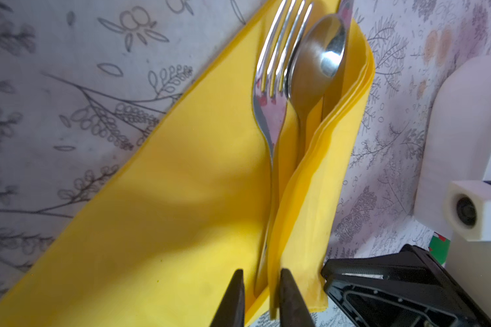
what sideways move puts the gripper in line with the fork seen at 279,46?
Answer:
0.009 m right
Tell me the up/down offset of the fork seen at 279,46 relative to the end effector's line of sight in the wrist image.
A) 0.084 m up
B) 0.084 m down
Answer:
A) 0.084 m up
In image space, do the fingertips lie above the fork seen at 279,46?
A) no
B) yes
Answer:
A) no
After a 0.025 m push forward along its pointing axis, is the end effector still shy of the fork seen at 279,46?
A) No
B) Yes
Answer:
B) Yes
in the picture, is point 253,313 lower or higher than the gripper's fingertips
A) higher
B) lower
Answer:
B) lower
